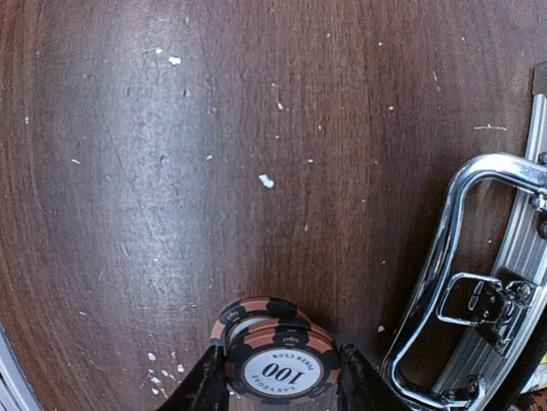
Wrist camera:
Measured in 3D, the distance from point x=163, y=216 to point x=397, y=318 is 0.09 meters.
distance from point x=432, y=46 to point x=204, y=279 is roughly 0.12 meters
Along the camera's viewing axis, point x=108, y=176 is 0.09 meters out.
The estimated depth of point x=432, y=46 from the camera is 0.08 meters.
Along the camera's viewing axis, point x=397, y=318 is 0.10 meters out.
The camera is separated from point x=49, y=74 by 0.08 meters.
